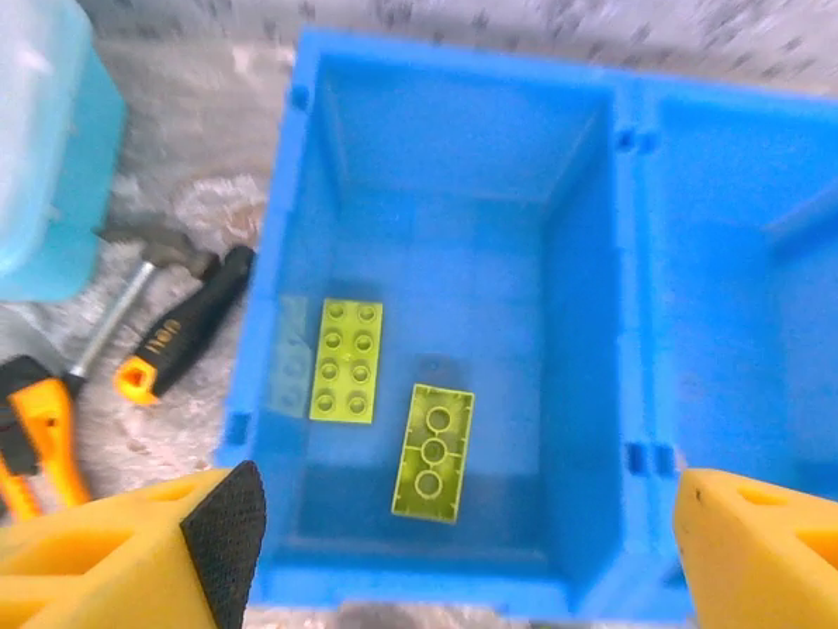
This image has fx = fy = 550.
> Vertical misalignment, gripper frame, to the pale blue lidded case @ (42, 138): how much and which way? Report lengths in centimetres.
up by 3 cm
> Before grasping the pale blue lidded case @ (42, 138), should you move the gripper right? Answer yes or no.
no
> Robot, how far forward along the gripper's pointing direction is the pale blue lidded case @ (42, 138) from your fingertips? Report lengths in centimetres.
18 cm
